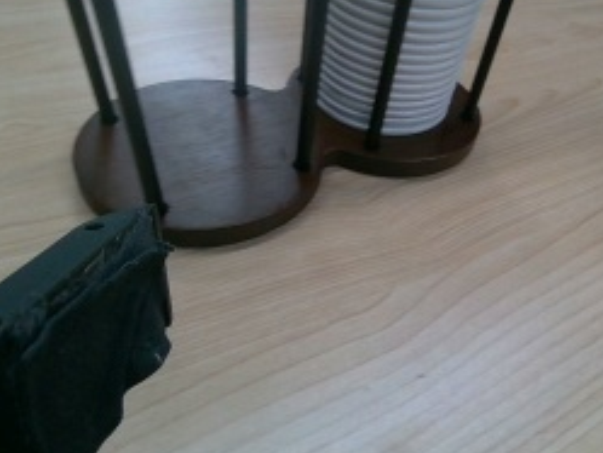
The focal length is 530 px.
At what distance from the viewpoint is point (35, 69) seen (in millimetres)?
298

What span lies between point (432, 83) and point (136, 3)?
222mm

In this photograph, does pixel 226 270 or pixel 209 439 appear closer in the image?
pixel 209 439

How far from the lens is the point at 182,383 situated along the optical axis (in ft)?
0.576

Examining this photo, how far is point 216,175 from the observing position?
0.754 feet

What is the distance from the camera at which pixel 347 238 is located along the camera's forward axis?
224 millimetres

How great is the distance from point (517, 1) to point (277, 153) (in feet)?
1.062

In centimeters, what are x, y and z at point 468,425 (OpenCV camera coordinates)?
(5.5, 6.5, 16.8)

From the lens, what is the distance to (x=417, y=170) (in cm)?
25.2

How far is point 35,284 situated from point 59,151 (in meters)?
0.206

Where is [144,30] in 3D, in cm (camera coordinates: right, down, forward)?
(-9.6, -12.1, 33.7)

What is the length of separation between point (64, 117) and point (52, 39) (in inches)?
3.16

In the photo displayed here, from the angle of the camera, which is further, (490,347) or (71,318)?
(490,347)

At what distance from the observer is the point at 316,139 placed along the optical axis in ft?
0.823

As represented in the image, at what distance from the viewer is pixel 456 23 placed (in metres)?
0.223

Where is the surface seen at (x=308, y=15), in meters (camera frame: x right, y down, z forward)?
(0.003, -0.077, 0.193)

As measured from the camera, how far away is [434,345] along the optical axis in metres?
0.189

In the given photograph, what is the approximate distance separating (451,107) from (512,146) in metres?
0.041

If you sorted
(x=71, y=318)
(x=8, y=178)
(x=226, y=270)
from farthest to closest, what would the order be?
(x=8, y=178) > (x=226, y=270) > (x=71, y=318)

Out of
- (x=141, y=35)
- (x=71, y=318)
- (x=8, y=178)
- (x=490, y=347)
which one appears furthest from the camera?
(x=141, y=35)

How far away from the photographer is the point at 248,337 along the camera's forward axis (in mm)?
188

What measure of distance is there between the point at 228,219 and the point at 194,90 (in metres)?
0.092

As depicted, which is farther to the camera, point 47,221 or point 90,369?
point 47,221
